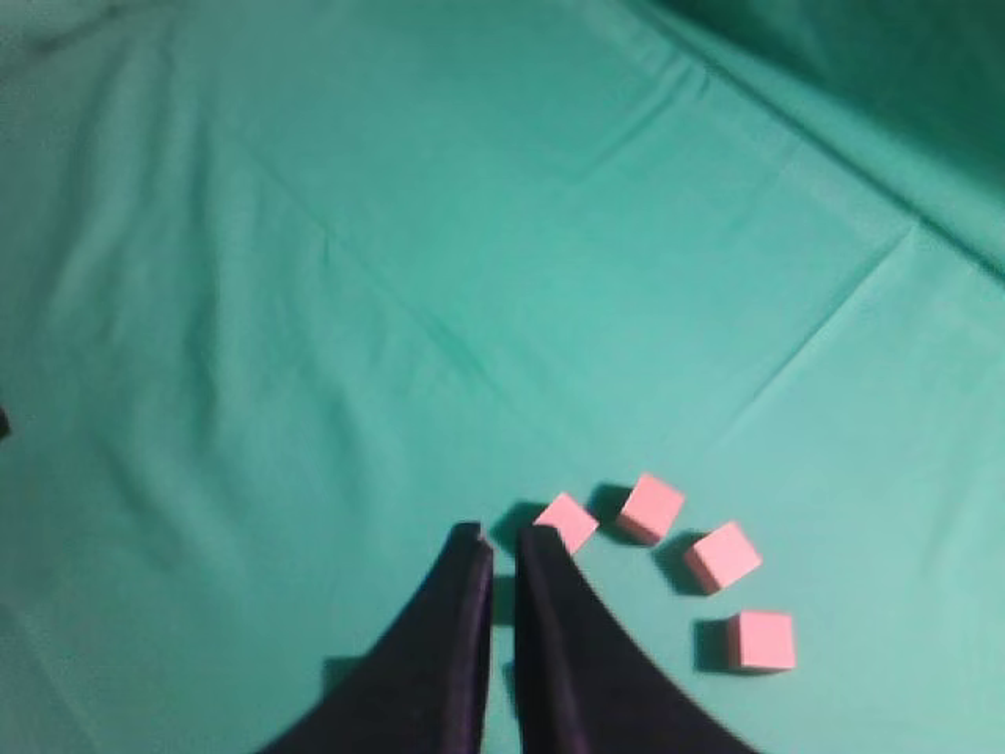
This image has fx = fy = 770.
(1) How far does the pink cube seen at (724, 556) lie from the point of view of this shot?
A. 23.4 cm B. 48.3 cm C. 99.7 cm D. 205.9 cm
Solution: B
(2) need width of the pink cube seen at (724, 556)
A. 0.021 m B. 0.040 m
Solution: B
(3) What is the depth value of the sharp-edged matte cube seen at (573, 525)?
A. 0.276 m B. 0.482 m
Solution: B
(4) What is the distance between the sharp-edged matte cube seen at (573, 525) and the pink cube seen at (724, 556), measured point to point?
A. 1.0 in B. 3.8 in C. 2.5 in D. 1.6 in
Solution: B
